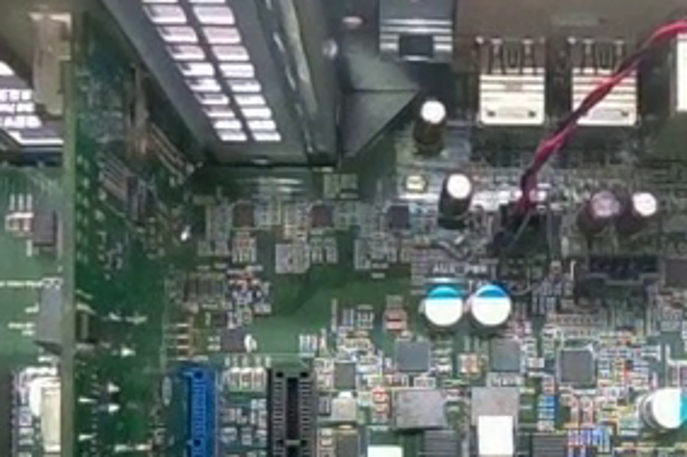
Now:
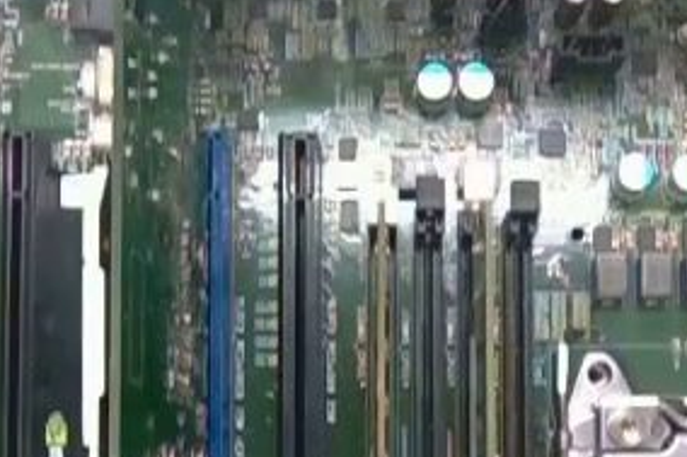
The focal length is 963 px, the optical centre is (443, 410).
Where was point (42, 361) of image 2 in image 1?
out of view
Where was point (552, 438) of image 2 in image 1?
out of view
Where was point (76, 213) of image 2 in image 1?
out of view
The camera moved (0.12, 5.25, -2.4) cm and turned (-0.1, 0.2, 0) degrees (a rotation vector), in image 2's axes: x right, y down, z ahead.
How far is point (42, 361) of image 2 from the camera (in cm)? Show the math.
Same point in image 1: out of view, so can't triangulate
Depth ≈ 14.7 cm
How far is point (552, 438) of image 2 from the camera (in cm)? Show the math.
Same point in image 1: out of view, so can't triangulate
Depth ≈ 21.9 cm
